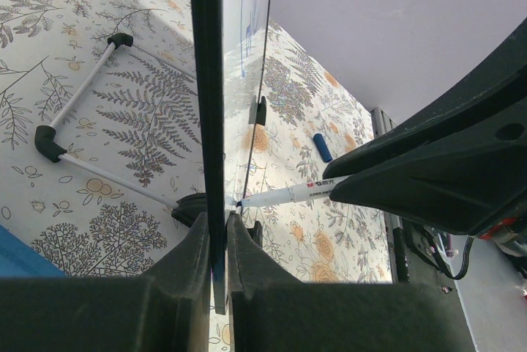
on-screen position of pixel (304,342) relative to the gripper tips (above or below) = below
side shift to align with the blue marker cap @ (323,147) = 13.7 cm to the right
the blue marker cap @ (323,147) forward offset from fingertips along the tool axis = 23.2 cm
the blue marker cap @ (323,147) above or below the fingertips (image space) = above
